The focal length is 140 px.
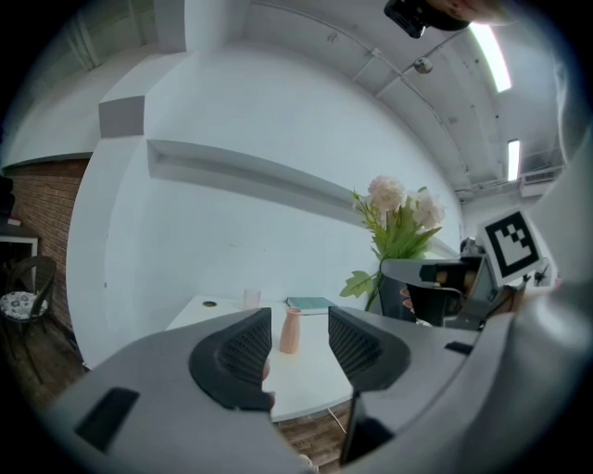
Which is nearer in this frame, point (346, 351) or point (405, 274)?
point (346, 351)

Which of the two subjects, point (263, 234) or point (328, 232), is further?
point (328, 232)

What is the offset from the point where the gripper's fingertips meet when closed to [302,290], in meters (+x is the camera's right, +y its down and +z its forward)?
(0.021, 0.275, 0.714)

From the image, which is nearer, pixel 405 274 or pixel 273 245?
pixel 405 274

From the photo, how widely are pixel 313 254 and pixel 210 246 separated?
59.7 cm

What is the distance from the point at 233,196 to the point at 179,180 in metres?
0.344

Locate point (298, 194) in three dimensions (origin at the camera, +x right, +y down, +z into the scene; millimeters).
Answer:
(7, -269, 871)

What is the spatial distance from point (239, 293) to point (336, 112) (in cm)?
145.6

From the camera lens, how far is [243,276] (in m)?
0.710

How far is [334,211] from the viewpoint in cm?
95.8

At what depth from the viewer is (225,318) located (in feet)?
0.247

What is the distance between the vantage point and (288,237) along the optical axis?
32.38 inches

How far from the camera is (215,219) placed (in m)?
0.684

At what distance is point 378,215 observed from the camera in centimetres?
18.4

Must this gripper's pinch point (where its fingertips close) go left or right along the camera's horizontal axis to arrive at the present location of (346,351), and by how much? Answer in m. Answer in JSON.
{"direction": "right", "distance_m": 0.023}

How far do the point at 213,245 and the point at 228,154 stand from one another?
483mm

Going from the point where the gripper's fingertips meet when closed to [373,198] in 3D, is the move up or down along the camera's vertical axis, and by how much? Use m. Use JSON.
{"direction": "up", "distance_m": 0.107}

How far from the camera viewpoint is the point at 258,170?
752mm

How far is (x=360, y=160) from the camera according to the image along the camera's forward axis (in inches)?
35.21

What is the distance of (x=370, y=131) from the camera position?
39.35 inches

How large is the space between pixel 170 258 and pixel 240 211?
0.462 metres

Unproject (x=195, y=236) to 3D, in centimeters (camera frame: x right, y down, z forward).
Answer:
(-53.4, -0.1, 63.9)

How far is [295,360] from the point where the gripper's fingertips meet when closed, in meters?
0.356

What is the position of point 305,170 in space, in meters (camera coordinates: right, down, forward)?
(0.041, -0.361, 0.718)

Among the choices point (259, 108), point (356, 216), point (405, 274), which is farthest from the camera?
point (356, 216)

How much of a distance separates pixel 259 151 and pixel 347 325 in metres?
0.778

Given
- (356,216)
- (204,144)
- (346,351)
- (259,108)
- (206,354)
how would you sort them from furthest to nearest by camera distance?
(356,216), (259,108), (204,144), (346,351), (206,354)
